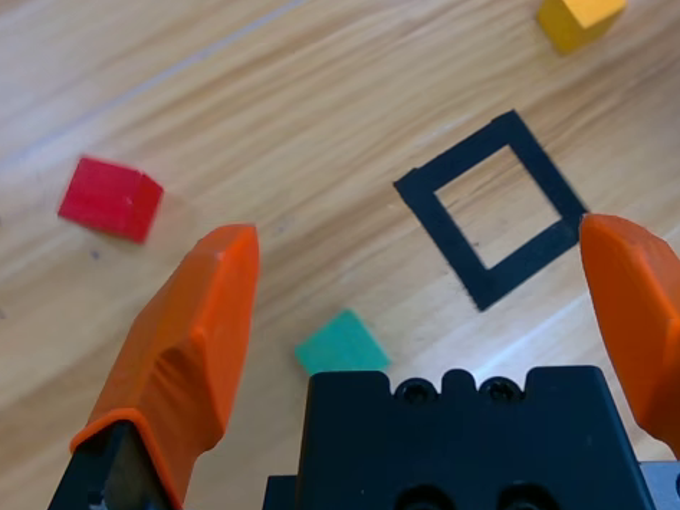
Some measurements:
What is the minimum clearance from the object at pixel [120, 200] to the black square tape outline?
150 mm.
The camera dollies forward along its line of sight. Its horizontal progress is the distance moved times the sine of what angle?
9 deg.
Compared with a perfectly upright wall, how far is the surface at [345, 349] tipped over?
84 deg.
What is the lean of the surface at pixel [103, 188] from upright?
89 deg.
